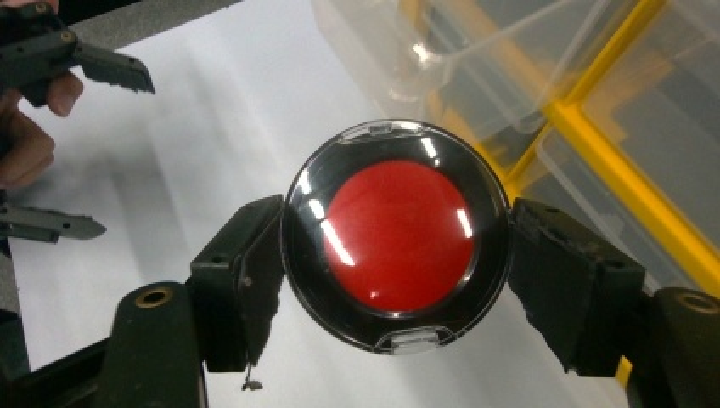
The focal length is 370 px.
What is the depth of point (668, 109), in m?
0.146
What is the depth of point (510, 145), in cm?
24.8
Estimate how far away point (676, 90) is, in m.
0.140
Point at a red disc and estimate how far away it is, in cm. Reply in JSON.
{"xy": [396, 225], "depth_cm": 8.4}
